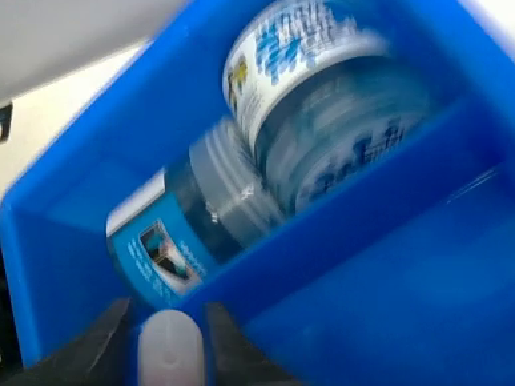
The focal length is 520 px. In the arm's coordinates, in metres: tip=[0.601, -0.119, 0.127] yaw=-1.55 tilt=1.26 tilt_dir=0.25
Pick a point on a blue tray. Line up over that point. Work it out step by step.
Blue tray: at (470, 250)
Going straight down, the gripper lands at: (306, 345)
Error right in the image: about 0.068 m
Error up in the image: about 0.029 m
Image right, in the arm's axes = (cos(yaw), sin(yaw)) = (cos(-1.55), sin(-1.55)) = (0.021, -1.000)
Image up, in the arm's axes = (-sin(yaw), cos(yaw)) = (1.000, 0.021)
Move = error right * image right + error up * image up = 0.068 * (0.021, -1.000) + 0.029 * (1.000, 0.021) = (0.030, -0.067) m
New position = tip + move = (0.601, -0.119) + (0.030, -0.067) = (0.631, -0.186) m
Distance to move = sqrt(0.030^2 + (-0.067)^2) = 0.073 m
Lined up before the move (within 0.02 m)? 0.073 >= 0.02, so no
